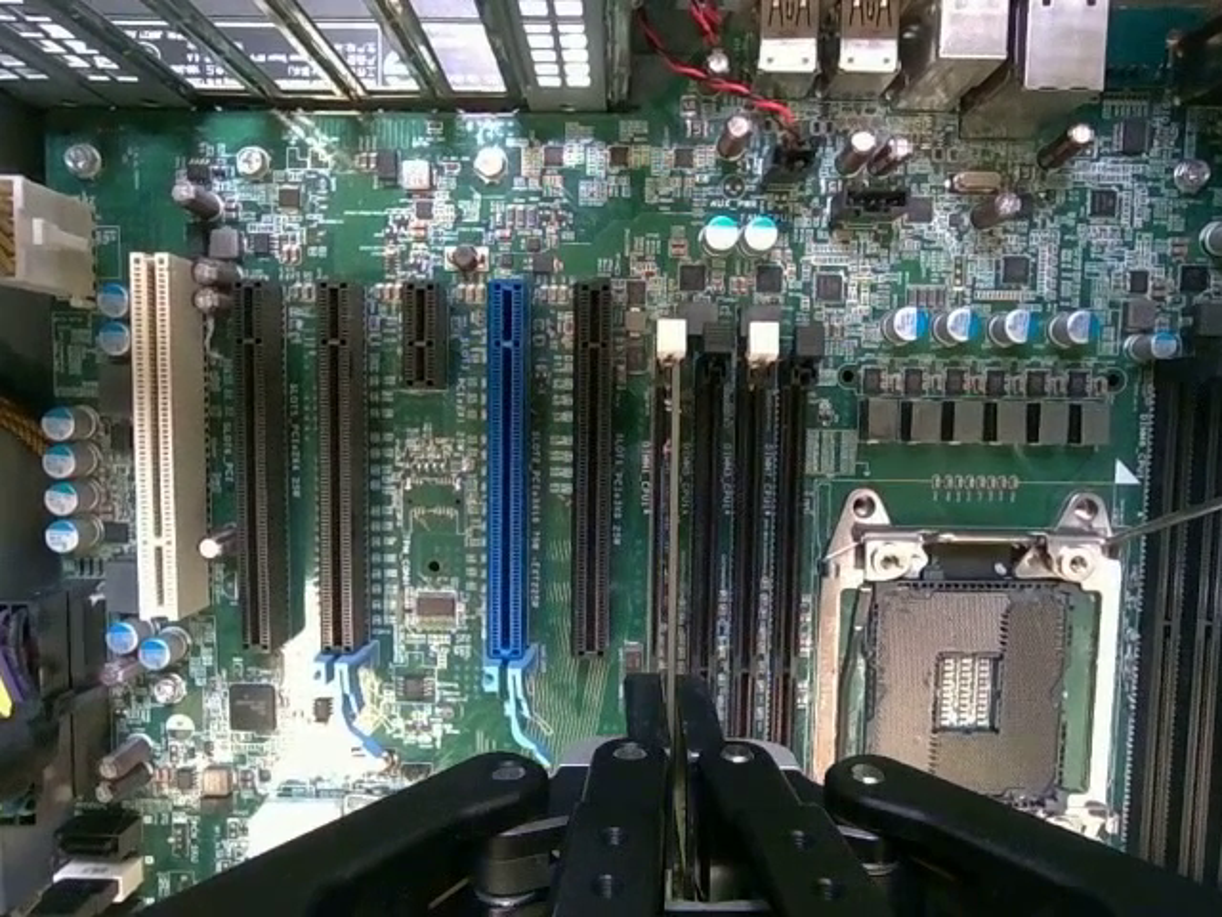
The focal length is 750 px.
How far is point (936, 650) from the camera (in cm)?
18.8
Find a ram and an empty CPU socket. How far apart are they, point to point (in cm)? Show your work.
Ram: at (667, 554), depth: about 18.7 cm
Empty CPU socket: at (976, 688), depth: about 18.9 cm
Difference in the image plane: about 8.6 cm
Depth difference = 18.9 - 18.7 = 0.2 cm
Straight-line distance = sqrt(difference in the image plane^2 + depth difference^2) = sqrt(8.6^2 + 0.2^2) = 8.6 cm
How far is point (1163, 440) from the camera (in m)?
0.185
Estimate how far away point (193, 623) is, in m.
0.191
